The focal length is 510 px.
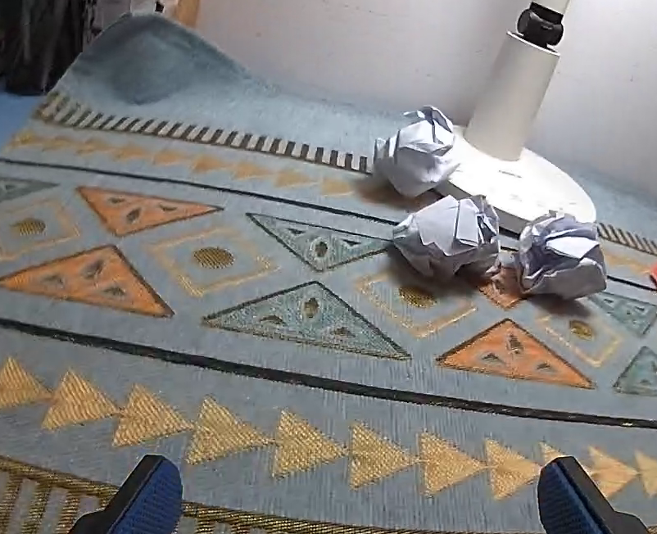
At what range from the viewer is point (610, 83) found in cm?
40.7

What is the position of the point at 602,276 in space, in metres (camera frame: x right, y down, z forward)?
(0.151, 0.002, 0.249)

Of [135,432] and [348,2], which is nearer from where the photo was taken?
[135,432]

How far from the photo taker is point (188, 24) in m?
0.359

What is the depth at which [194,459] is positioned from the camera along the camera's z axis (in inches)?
5.84

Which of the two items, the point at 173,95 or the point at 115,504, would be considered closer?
the point at 115,504

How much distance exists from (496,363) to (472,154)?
20.9 centimetres

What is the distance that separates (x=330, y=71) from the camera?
42.2cm

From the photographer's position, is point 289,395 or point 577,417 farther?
point 577,417

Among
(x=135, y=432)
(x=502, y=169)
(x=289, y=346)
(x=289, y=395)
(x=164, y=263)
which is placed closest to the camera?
(x=135, y=432)

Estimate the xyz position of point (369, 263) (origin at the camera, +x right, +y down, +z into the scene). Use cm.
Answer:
(2.1, -0.2, 25.6)

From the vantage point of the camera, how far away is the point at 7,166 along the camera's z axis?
0.262 meters

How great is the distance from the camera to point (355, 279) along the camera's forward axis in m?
0.242

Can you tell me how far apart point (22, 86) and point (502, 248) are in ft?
1.316

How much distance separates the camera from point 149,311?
0.196 metres

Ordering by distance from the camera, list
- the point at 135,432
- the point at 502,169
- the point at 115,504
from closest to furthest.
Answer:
1. the point at 115,504
2. the point at 135,432
3. the point at 502,169

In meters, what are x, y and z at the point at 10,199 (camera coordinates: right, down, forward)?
(-0.175, -0.042, 0.237)

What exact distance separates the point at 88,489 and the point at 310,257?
15.2 centimetres

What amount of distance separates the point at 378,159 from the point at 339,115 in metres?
0.136

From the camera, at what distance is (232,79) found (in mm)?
396

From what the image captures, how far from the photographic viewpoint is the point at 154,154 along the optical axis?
0.303 metres

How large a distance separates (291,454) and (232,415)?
0.98 inches

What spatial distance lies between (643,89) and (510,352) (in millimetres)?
362
